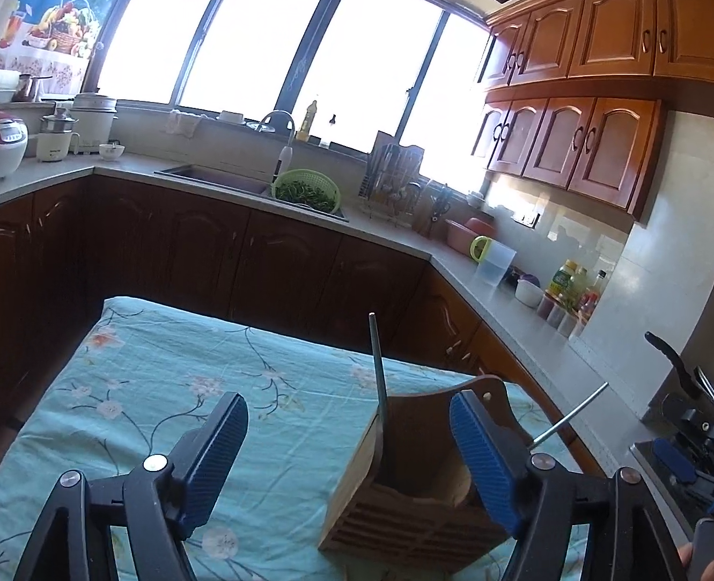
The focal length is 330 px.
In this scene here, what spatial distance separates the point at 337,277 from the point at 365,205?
0.476m

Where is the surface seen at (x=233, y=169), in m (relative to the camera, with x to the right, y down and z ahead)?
(-0.619, -0.618, 1.507)

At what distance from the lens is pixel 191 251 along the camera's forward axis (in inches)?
44.64

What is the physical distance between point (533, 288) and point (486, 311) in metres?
0.398

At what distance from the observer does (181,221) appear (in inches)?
42.48

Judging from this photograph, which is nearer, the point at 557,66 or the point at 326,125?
the point at 557,66

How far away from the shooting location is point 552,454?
438mm

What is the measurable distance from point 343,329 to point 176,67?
174.7 centimetres

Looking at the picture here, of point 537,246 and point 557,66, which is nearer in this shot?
point 557,66

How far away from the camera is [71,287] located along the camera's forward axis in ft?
3.175

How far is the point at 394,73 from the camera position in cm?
160.1

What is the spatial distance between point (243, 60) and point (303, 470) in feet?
6.422

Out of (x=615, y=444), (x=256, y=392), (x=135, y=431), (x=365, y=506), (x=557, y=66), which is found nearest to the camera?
(x=365, y=506)

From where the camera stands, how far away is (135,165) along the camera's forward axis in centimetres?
108.1

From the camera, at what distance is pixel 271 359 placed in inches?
17.02

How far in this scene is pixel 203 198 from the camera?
1.059m

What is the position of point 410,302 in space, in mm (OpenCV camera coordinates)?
(221, 47, 1366)

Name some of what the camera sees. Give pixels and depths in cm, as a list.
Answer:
- holder (413,498): 18.1 cm
